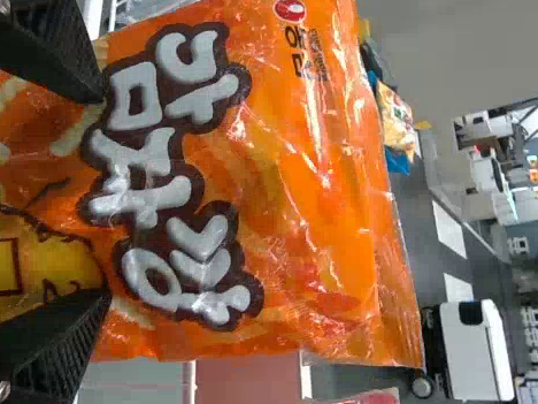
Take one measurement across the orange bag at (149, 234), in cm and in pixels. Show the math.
Physical size ≈ 12.6 cm
Endpoints: (111, 34), (173, 360)
Size in pixels = √((173 − 111)² + (360 − 34)²) = 332 px
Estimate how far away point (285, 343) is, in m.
0.15
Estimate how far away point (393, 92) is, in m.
1.33
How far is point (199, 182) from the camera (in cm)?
14.9
